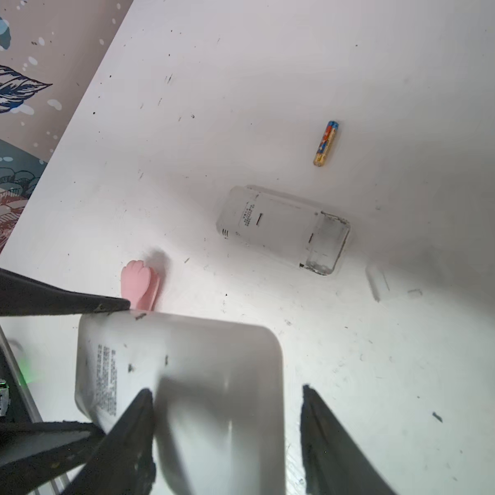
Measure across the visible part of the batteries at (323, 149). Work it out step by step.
Physical size ≈ 4.5 cm
Opposite edges: (317, 166), (335, 121)
Size in pixels = √((335 − 317)² + (166 − 121)²) = 48 px
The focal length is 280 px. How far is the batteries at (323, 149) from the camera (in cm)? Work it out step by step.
Depth = focal length × physical size / size in pixels = 280 × 4.5 / 48 = 26.2 cm
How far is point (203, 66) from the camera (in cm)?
40.2
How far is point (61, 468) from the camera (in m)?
0.114
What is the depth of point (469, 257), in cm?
20.2
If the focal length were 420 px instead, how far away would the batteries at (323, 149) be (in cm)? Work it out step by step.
Depth = focal length × physical size / size in pixels = 420 × 4.5 / 48 = 39.4 cm
